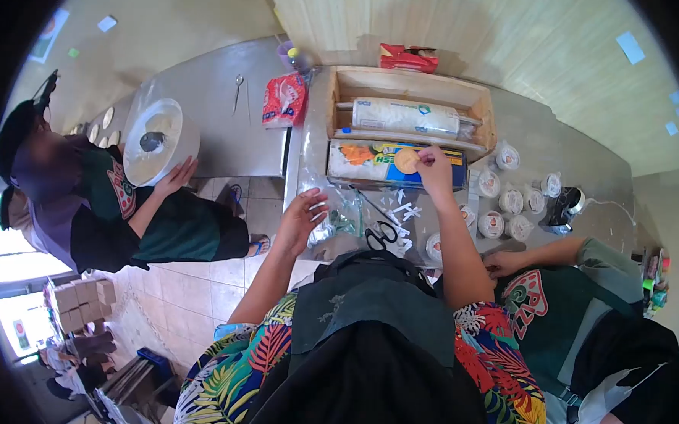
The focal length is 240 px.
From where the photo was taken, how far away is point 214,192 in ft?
4.83

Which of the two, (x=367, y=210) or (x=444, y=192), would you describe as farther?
(x=367, y=210)

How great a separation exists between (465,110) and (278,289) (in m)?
0.68

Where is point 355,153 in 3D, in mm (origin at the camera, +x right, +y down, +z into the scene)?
(35, -135, 525)

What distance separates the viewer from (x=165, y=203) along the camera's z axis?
65.6cm

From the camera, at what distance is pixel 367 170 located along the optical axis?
1.707ft

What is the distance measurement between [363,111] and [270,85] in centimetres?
34.6

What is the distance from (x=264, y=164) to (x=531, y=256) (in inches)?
31.05

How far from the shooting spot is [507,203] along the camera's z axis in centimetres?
52.1

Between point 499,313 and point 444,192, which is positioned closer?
point 499,313

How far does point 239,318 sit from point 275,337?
0.20 metres

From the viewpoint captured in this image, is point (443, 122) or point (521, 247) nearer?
point (443, 122)

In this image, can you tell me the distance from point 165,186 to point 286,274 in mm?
423

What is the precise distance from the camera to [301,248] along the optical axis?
43.9 centimetres

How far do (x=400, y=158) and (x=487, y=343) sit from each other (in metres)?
0.41

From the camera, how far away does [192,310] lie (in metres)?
1.44

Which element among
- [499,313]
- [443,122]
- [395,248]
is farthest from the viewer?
[395,248]

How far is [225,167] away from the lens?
746mm

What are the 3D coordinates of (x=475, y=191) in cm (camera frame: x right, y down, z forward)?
(38.4, -6.2, 58.3)

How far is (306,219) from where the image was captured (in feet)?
1.57

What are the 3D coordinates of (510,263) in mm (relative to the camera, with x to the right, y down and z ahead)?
(419, 121, 452)

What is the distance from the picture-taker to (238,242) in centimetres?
116.0

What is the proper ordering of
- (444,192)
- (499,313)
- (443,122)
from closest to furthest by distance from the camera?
(499,313) → (444,192) → (443,122)
